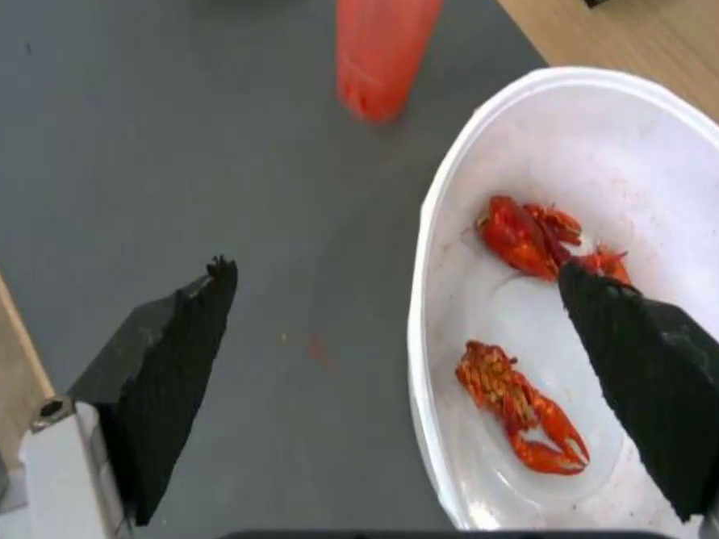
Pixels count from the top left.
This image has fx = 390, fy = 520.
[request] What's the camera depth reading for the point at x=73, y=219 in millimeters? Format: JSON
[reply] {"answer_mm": 241}
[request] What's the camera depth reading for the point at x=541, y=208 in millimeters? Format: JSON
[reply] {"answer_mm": 267}
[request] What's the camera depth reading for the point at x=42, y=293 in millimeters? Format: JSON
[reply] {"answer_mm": 226}
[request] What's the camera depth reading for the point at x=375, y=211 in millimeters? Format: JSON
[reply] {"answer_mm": 275}
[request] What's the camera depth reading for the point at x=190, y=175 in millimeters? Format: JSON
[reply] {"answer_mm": 260}
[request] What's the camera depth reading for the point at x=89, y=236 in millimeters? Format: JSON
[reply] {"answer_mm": 239}
